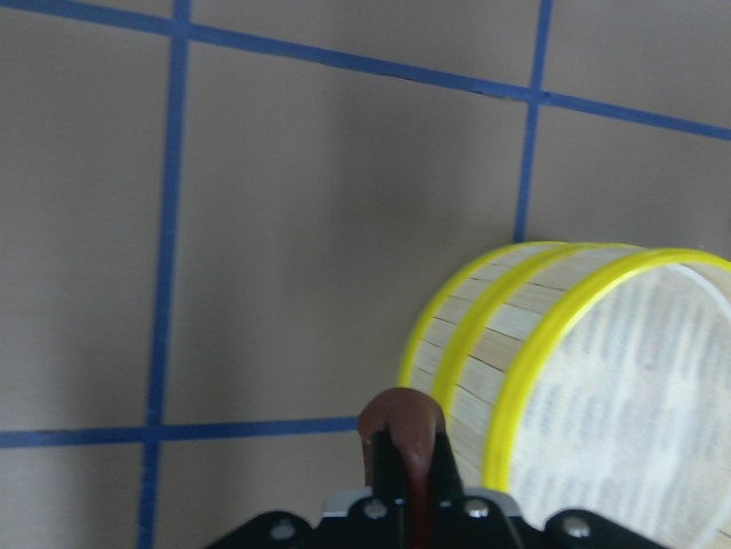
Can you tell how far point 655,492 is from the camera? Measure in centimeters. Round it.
34cm.
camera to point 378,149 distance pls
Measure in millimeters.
Its depth is about 351mm.
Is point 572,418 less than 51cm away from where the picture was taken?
yes
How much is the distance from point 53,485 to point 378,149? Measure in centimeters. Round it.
They're about 28cm apart.
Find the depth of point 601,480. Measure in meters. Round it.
I'd estimate 0.32m.
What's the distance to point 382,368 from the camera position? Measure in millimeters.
About 365mm from the camera.
